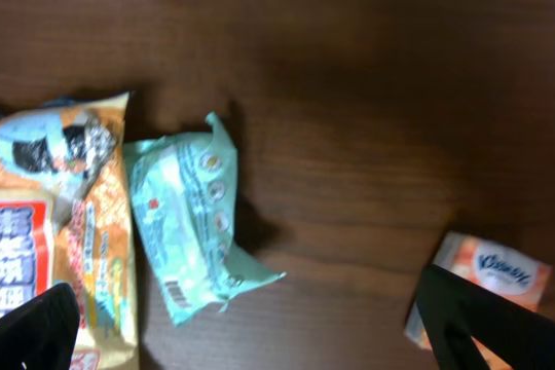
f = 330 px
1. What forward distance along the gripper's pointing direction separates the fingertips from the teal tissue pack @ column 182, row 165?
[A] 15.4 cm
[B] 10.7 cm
B
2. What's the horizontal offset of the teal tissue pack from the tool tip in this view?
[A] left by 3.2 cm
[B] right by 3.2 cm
A
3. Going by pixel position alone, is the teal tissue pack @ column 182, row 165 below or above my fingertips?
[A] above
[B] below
A
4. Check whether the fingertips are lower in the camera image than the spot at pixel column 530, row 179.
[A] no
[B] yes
B
